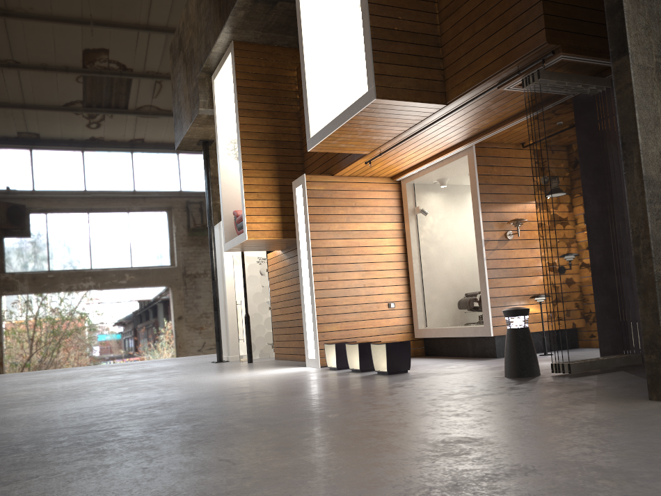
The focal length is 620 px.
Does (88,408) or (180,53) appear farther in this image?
(180,53)

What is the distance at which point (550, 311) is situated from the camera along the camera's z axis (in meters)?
6.05

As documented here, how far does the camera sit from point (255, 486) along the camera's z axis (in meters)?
2.65

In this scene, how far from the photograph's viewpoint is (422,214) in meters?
10.5

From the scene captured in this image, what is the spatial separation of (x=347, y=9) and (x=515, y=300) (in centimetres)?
480

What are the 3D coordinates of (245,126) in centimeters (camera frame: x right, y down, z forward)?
(-147, -212, 1089)

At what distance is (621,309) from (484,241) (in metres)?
2.67

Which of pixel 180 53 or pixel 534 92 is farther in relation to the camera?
pixel 180 53

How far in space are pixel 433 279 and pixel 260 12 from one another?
518cm

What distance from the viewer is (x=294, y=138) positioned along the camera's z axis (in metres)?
11.2

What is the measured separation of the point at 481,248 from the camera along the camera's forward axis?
8.60 metres

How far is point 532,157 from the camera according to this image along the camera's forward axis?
6232mm

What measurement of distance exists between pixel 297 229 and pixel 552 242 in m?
5.04

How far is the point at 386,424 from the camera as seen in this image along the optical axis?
3.94 meters

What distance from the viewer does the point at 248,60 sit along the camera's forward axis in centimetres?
1108

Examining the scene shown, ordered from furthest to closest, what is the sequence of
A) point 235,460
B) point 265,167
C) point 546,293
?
point 265,167
point 546,293
point 235,460

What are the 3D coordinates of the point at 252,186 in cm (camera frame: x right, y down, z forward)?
(-134, -107, 1078)

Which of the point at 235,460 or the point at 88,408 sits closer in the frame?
the point at 235,460

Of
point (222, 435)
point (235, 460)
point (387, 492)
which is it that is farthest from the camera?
point (222, 435)

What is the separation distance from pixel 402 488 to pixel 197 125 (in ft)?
38.8

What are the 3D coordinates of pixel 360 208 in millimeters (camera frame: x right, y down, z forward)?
(501, -651, 10225)

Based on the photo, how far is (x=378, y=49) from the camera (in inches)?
271

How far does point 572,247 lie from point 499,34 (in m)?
2.26
